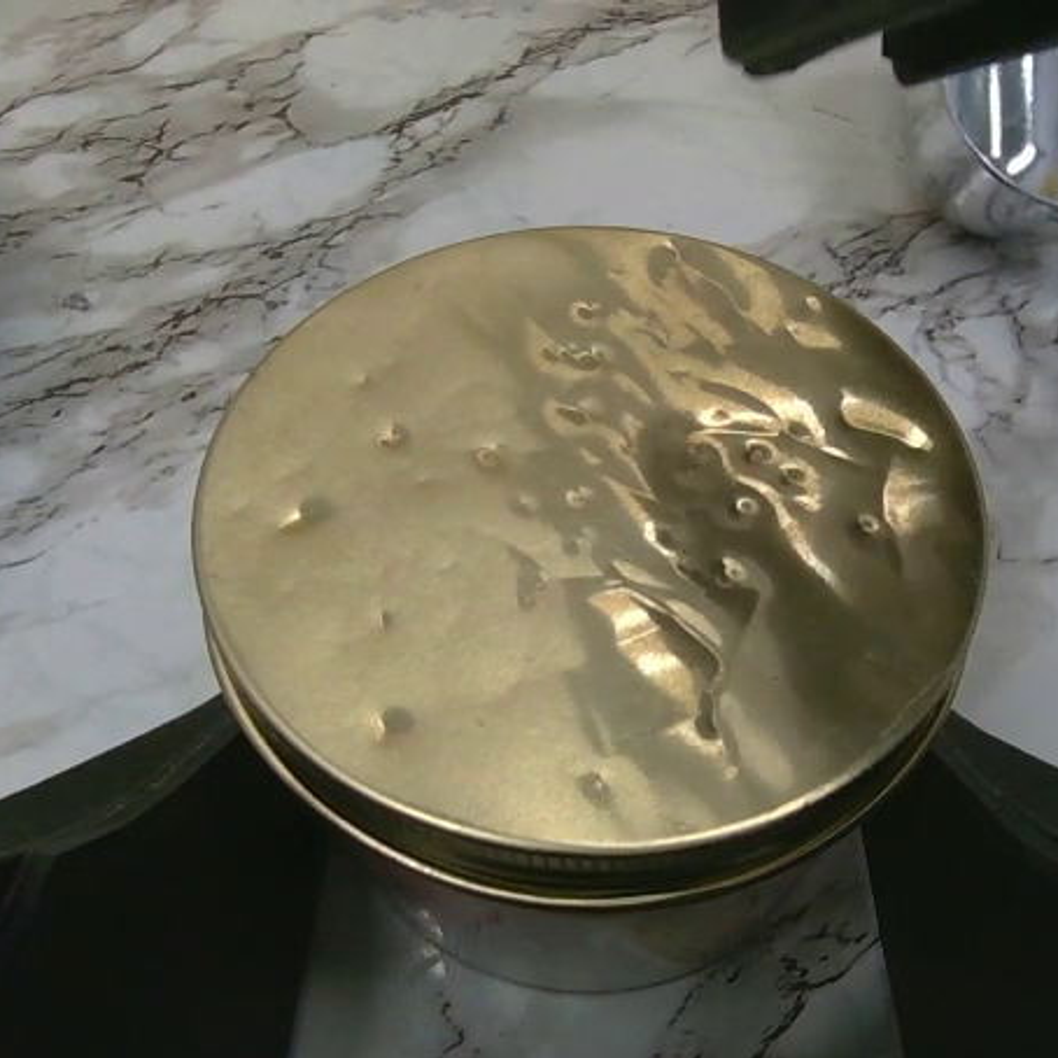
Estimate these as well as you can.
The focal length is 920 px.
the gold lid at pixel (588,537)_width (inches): 3
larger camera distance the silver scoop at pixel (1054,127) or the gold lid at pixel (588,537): silver scoop
